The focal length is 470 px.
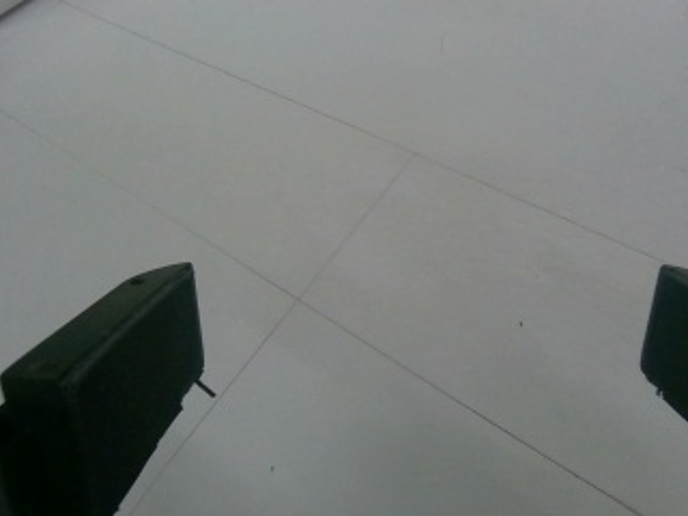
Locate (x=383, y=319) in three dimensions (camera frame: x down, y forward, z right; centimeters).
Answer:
(2.5, 19.3, 1.7)

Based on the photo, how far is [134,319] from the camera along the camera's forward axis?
0.074 meters

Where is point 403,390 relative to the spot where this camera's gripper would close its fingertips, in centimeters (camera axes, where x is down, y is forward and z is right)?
(4.4, 6.6, 0.6)

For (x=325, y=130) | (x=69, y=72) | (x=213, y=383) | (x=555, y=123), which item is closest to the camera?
(x=213, y=383)

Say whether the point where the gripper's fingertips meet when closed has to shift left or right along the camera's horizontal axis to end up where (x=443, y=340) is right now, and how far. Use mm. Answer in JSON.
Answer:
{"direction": "right", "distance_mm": 23}

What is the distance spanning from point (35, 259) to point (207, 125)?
110 mm

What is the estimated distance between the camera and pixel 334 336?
0.633 feet

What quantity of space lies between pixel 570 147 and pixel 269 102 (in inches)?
6.42

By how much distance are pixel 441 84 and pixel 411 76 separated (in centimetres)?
1.8

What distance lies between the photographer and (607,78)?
0.234m

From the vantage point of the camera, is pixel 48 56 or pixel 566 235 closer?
pixel 566 235

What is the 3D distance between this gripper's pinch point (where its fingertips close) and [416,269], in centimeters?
9.0

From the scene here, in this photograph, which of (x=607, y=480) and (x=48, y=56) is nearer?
(x=607, y=480)

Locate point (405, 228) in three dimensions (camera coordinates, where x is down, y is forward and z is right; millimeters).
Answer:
(-13, 212, 28)

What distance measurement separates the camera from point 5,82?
0.318m

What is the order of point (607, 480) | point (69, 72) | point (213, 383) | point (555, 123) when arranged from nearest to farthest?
point (607, 480), point (213, 383), point (555, 123), point (69, 72)

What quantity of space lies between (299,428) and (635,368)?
0.416 ft

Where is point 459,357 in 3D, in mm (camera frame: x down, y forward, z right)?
(39, 179, 45)

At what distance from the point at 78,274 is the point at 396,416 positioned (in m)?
0.166

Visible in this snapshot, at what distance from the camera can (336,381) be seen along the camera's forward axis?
0.604ft

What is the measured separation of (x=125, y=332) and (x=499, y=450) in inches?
5.40

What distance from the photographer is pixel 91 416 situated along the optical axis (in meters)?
0.064

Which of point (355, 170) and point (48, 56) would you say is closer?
point (355, 170)

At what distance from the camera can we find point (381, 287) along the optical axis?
20.0 cm

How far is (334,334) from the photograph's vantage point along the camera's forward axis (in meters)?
0.194

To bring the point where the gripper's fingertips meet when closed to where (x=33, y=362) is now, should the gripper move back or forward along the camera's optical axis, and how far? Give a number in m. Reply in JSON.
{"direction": "back", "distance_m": 0.048}

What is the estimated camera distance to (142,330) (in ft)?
0.249
